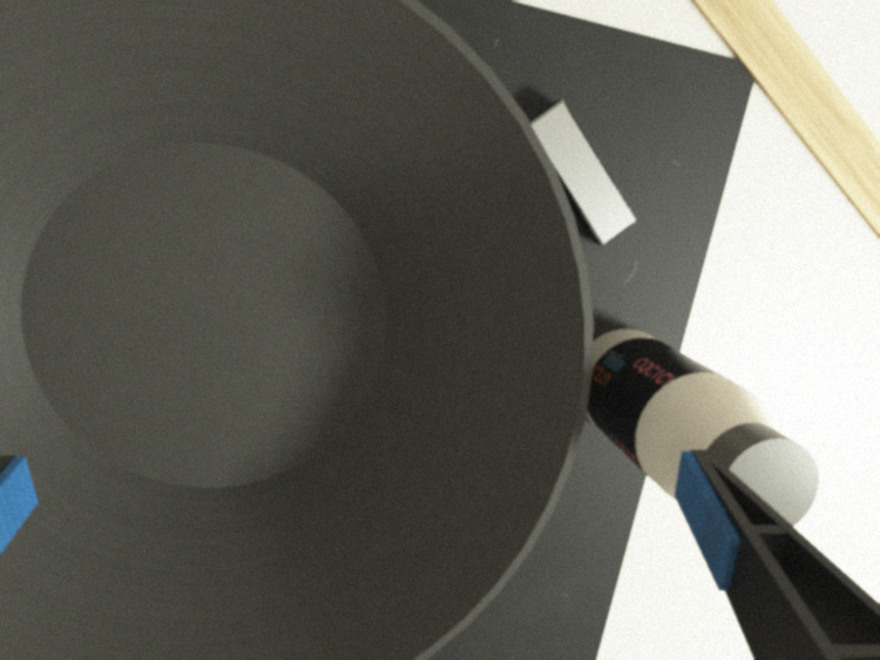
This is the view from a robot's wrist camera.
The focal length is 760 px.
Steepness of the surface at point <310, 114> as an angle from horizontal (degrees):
49
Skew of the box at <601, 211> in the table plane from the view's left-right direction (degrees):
55
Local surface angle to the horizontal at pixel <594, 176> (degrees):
0
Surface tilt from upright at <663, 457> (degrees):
22
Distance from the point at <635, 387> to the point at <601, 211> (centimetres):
6.9
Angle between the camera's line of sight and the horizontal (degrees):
74
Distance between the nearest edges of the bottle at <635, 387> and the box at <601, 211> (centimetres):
3.8
